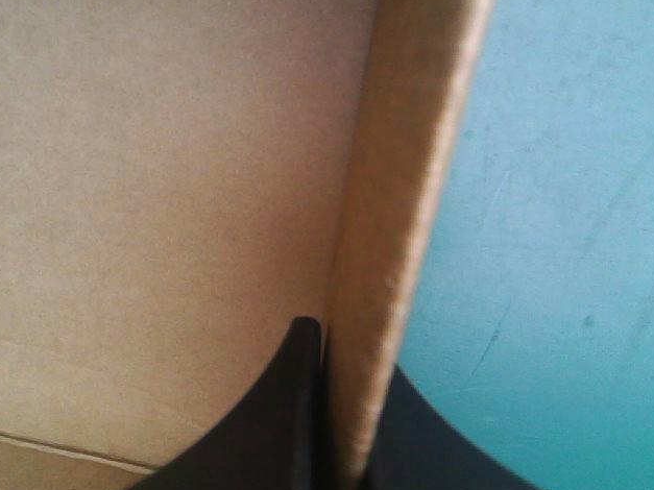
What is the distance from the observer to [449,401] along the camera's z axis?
0.21 m

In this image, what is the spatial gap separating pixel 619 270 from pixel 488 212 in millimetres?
55

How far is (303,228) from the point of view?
193mm

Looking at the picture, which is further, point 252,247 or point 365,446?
point 252,247

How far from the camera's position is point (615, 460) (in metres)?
0.22

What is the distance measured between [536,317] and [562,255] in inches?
1.03

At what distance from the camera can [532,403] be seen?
0.21 m

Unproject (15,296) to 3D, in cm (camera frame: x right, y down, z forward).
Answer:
(-12.1, 2.0, 20.3)

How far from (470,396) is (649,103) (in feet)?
0.43

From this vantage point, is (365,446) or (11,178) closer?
(365,446)

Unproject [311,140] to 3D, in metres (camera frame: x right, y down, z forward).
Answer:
(-0.006, -0.038, 0.185)

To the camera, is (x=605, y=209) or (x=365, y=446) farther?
(x=605, y=209)

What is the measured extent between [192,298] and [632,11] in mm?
191

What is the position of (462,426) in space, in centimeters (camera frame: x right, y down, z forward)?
(5.6, 7.5, 21.7)

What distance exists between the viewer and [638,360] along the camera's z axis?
0.681 ft

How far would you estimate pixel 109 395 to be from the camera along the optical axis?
0.21 meters

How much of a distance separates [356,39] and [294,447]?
0.14m

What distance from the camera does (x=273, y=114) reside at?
184mm

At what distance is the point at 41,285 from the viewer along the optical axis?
20.2 centimetres

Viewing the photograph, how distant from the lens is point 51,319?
20.5cm

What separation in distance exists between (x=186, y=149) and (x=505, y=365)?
0.15 meters
